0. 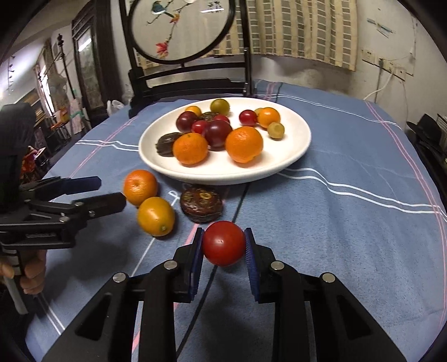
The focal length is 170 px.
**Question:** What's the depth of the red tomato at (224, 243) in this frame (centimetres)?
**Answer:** Approximately 10.0 cm.

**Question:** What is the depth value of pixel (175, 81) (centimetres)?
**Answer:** Approximately 107.2 cm.

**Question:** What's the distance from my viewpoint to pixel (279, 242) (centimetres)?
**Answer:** Approximately 14.5 cm.

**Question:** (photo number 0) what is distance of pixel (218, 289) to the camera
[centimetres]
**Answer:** Approximately 12.2 cm.

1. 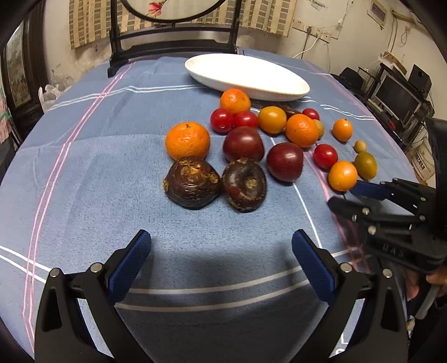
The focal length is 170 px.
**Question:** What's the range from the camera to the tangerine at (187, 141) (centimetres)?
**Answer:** Approximately 14.6 cm.

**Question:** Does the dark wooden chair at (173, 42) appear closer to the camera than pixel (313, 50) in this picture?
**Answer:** Yes.

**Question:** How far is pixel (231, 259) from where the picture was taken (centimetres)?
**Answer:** Approximately 11.9 cm.

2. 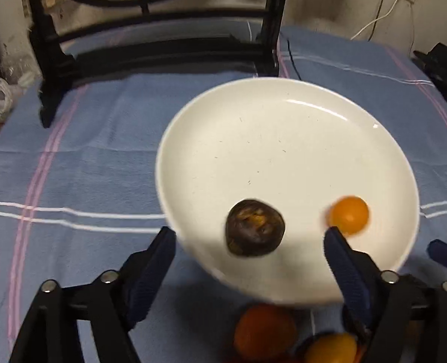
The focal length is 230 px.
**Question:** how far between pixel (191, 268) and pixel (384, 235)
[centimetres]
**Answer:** Approximately 17.3 cm.

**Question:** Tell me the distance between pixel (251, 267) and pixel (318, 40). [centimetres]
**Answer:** Approximately 49.2 cm.

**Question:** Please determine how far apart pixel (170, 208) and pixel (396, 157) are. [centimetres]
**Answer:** Approximately 23.9 cm.

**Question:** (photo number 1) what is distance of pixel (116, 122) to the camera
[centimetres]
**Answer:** Approximately 19.5 cm.

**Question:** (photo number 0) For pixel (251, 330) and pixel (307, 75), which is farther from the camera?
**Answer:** Pixel (307, 75).

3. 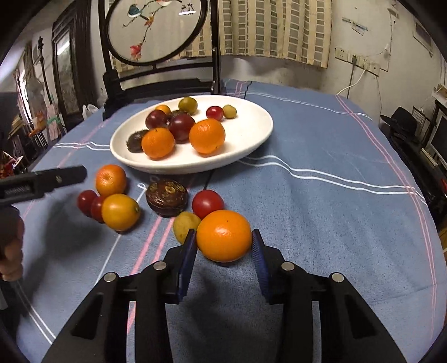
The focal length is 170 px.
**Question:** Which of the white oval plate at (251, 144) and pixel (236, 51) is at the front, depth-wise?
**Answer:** The white oval plate at (251, 144).

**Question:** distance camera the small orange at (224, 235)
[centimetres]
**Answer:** Approximately 10.7 cm.

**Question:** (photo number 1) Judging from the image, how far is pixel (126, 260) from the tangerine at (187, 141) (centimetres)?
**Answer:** Approximately 10.8 cm.

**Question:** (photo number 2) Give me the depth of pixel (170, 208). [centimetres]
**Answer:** Approximately 16.6 cm.

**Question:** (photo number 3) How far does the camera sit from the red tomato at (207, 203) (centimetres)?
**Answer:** Approximately 14.6 cm.

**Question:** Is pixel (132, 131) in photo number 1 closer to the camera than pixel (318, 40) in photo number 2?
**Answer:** Yes.

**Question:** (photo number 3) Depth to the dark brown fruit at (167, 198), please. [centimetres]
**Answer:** Approximately 15.5 cm.

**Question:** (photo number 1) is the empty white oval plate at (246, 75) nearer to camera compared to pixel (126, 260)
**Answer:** No.

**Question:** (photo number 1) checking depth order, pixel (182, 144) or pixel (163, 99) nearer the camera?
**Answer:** Pixel (182, 144).

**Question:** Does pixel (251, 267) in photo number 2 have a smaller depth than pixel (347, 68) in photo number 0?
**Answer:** Yes.

